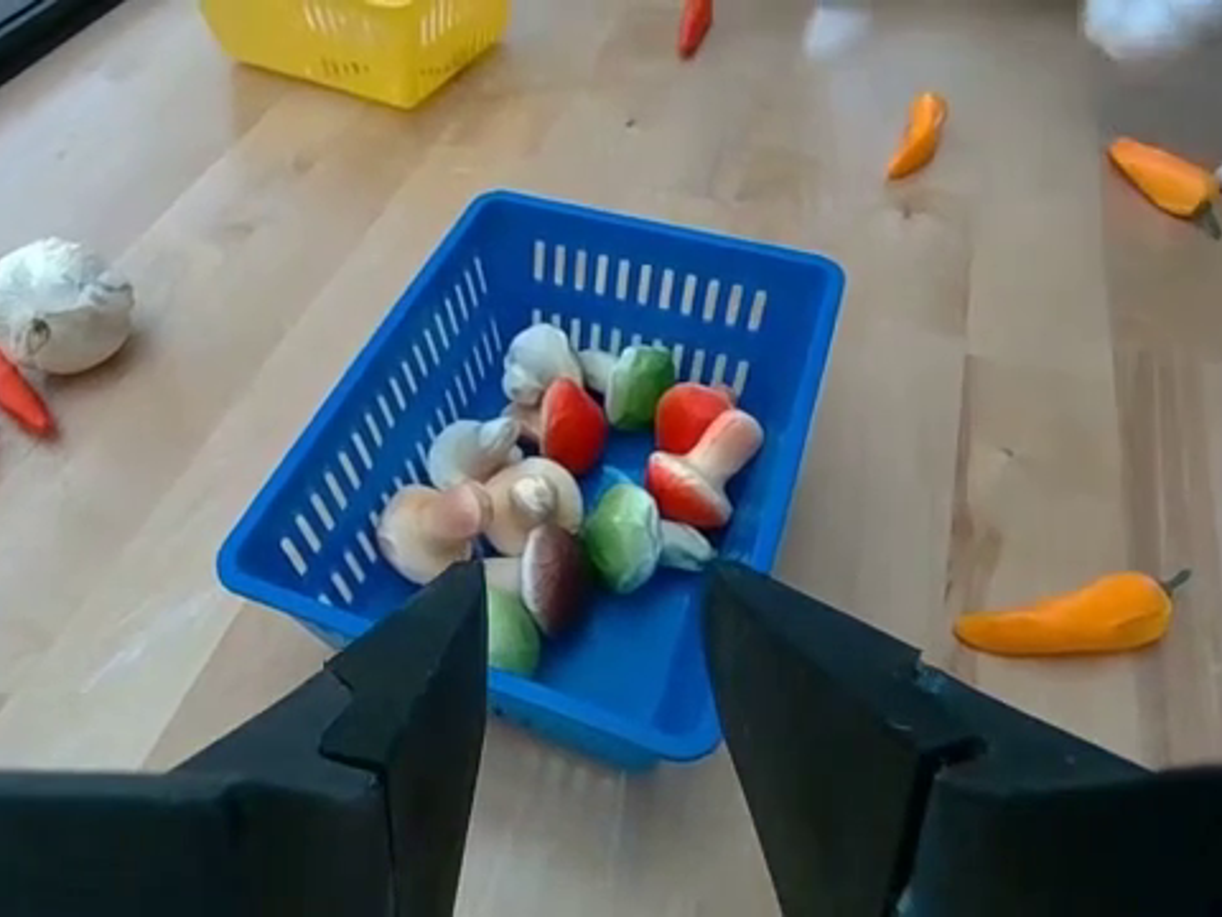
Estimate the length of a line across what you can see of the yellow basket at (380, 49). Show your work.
True size ≈ 13.3 cm
Opposite edges: (230, 54), (479, 54)
Size in the image = 479 − 230 = 249 px
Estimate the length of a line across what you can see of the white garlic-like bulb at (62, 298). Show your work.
True size ≈ 4.4 cm
Opposite edges: (29, 365), (86, 251)
Size in the image = √((86 − 29)² + (365 − 251)²) = 127 px
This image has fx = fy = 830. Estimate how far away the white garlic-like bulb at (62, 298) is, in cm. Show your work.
Depth = focal length × true size / size in the image = 830 × 4.4 / 127 = 28.8 cm
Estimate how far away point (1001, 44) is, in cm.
42.1
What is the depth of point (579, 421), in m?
0.248
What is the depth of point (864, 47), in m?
0.424
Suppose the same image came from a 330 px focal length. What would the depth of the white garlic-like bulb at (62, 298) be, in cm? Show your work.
Depth = focal length × true size / size in the image = 330 × 4.4 / 127 = 11.4 cm
